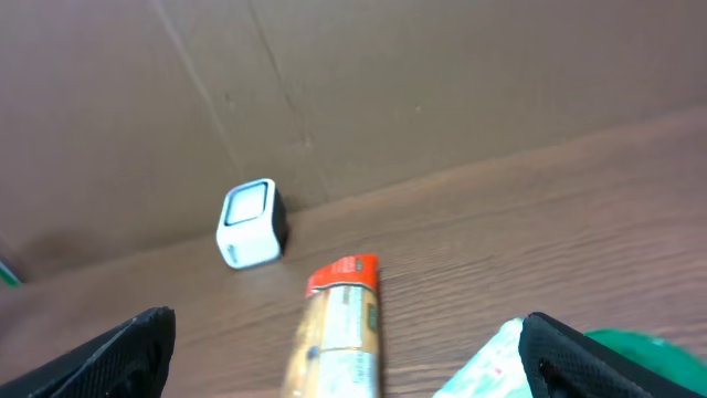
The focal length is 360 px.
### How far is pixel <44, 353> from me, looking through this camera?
I'd estimate 521 mm.

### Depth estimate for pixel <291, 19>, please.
The depth is 537 mm.

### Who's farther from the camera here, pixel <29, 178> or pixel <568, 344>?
That would be pixel <29, 178>.

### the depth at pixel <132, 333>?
That's 77 mm.

